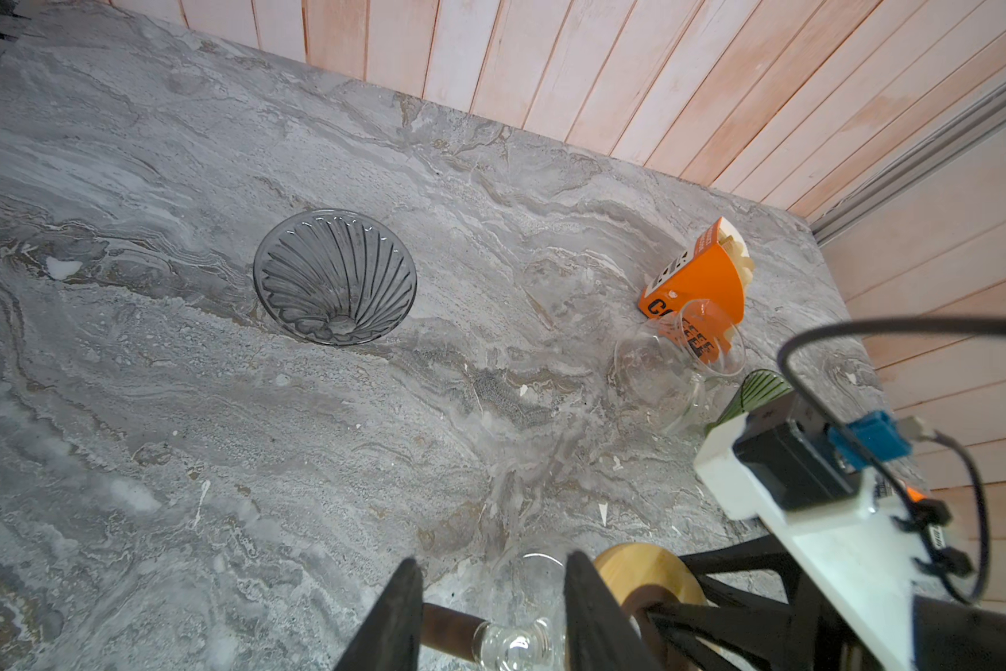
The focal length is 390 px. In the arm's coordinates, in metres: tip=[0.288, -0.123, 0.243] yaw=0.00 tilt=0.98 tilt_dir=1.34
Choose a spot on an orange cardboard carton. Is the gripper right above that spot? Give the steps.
Orange cardboard carton: pixel (698, 280)
Spot straight below the gripper: (391, 572)
Gap right in the image ≈ 0.293 m
Gap up in the image ≈ 0.263 m
Image right, in the arm's axes = (cos(yaw), sin(yaw)) = (cos(0.00), sin(0.00)) = (1.000, 0.000)
Image up, in the arm's axes = (-sin(yaw), cos(yaw)) = (0.000, 1.000)
Move = gap right * image right + gap up * image up = 0.293 * (1.000, 0.000) + 0.263 * (0.000, 1.000) = (0.293, 0.263) m
New position = tip + move = (0.288, -0.123) + (0.293, 0.263) = (0.581, 0.140) m
Length of the move = sqrt(0.293^2 + 0.263^2) = 0.394 m
Lined up (within 0.02 m)? 0.394 >= 0.02, so no
